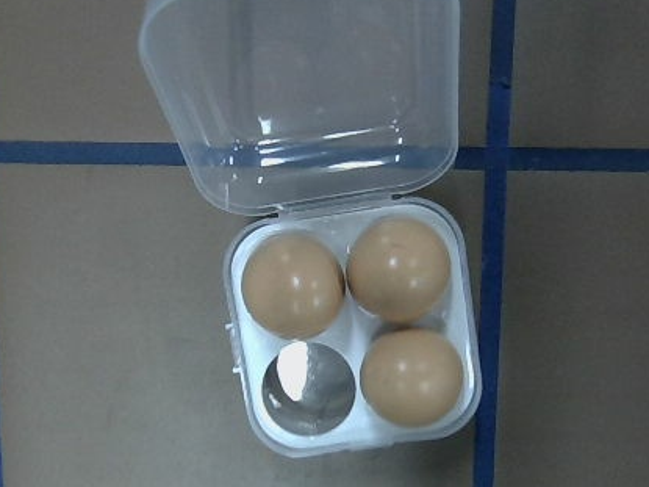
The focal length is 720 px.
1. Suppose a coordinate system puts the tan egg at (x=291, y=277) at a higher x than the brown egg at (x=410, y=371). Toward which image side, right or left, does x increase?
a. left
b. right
a
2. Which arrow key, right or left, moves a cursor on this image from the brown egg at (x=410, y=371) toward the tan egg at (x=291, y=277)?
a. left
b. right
a
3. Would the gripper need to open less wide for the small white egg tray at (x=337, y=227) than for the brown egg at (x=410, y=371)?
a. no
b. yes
a
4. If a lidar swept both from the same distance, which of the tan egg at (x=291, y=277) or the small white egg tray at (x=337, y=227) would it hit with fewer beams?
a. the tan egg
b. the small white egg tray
a
